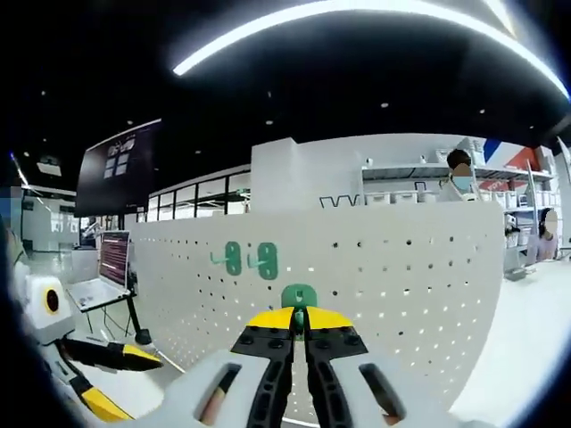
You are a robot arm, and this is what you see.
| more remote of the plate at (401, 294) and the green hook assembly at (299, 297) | the plate |
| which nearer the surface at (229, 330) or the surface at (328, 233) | the surface at (328, 233) |
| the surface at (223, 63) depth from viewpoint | 1.47 meters |
